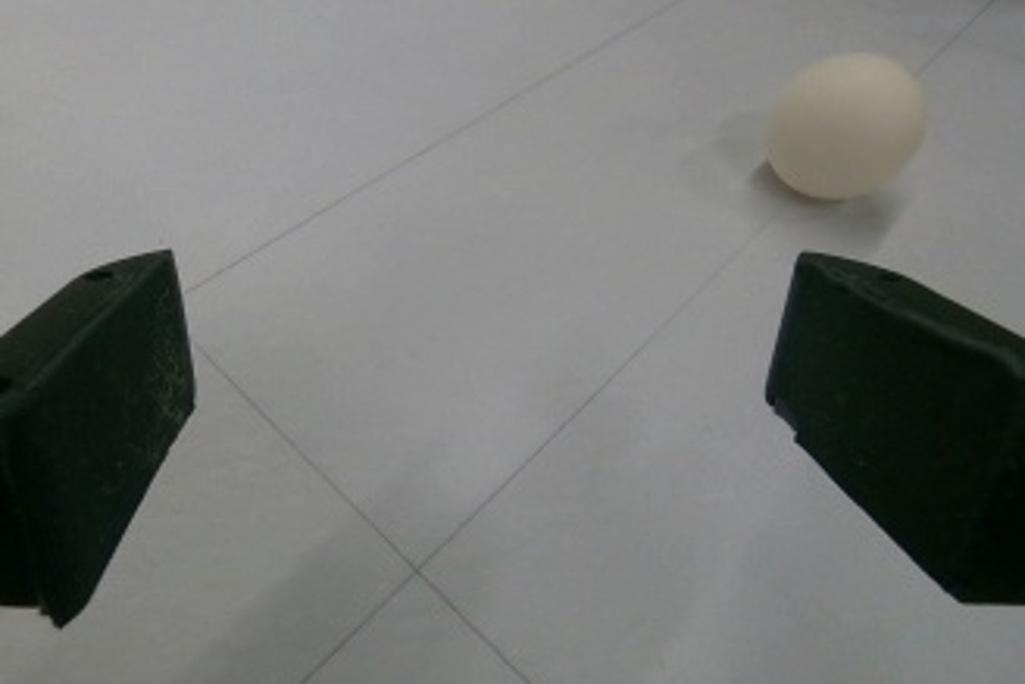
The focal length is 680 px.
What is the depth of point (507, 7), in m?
0.271
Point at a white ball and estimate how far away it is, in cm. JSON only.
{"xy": [848, 114], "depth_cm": 17.9}
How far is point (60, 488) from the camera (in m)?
0.066
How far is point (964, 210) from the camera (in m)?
0.204
